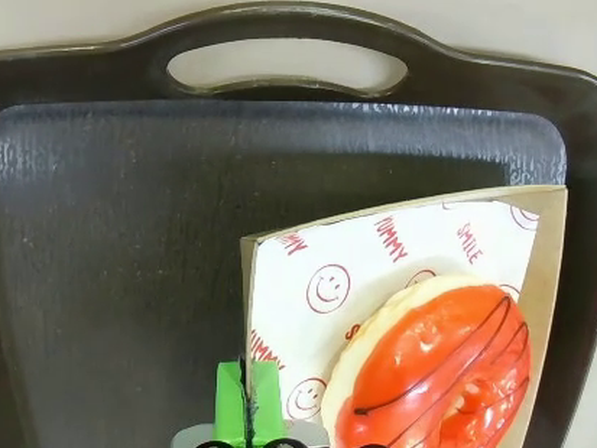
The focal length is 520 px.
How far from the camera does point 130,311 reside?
0.21 metres

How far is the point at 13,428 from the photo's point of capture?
215mm

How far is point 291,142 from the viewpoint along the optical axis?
19.9 centimetres

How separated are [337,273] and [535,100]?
4.48 inches

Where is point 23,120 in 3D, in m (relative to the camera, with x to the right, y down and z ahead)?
(-0.108, -0.041, 0.185)

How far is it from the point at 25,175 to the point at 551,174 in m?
0.22

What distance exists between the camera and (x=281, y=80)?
0.19 meters

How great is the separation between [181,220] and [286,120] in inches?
2.24

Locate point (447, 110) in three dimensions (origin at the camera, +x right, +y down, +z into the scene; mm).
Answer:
(60, -45, 201)

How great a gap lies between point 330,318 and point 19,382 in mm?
157

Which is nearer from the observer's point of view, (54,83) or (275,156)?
(54,83)

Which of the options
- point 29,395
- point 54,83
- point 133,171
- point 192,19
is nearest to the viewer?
point 192,19

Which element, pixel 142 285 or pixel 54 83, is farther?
pixel 142 285

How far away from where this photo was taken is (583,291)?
212 millimetres

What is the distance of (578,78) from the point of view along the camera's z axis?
6.99 inches

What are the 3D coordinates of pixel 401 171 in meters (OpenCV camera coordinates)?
(0.041, -0.021, 0.206)

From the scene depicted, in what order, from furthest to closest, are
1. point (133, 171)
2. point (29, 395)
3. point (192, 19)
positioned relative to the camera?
point (29, 395) > point (133, 171) > point (192, 19)

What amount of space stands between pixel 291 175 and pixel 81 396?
0.459 feet

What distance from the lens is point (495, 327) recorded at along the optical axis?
0.551ft

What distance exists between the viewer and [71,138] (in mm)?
189

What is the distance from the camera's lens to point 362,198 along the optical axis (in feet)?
0.68

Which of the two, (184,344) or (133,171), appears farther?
(184,344)

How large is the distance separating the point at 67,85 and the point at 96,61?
20 millimetres
